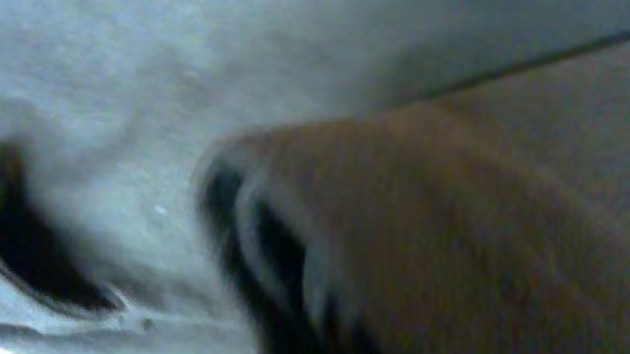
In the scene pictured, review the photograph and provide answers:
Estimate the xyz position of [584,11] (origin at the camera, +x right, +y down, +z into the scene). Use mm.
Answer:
(68, -42, 125)

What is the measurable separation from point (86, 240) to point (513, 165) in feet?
0.470

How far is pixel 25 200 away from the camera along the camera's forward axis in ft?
0.553

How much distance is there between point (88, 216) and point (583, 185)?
0.156 metres

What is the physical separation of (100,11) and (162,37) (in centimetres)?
2.1

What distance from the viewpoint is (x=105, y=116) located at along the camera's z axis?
0.509ft

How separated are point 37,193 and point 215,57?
83mm

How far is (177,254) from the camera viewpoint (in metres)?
0.165

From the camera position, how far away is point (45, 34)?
152 mm

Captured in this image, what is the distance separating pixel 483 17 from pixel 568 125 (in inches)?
1.43

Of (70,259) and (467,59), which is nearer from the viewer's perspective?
(467,59)

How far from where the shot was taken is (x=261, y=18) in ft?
0.467

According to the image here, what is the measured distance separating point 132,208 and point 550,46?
5.36 inches

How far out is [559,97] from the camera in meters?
0.129

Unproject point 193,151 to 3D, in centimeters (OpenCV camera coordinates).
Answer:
(-3.9, -0.8, 15.5)

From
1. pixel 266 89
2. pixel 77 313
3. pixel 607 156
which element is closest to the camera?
pixel 607 156

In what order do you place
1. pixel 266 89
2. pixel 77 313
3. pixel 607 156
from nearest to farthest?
pixel 607 156 < pixel 266 89 < pixel 77 313

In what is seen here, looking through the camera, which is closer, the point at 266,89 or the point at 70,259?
the point at 266,89

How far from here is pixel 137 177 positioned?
0.159m

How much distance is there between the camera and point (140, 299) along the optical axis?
0.559ft

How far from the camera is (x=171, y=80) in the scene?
0.494 feet

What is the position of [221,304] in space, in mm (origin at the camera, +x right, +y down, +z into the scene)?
(-33, 45, 167)

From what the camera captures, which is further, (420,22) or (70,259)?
(70,259)
